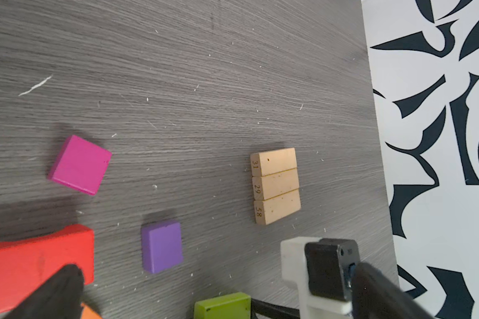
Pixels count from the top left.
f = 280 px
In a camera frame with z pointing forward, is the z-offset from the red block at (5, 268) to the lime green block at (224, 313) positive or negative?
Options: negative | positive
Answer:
positive
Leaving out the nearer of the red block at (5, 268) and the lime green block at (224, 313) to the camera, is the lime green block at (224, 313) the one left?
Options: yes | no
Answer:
yes
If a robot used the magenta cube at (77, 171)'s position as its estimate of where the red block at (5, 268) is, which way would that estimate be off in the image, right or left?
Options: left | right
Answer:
right
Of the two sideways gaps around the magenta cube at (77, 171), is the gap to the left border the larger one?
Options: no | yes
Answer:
no
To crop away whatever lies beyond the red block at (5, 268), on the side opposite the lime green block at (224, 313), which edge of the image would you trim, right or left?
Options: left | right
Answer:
left
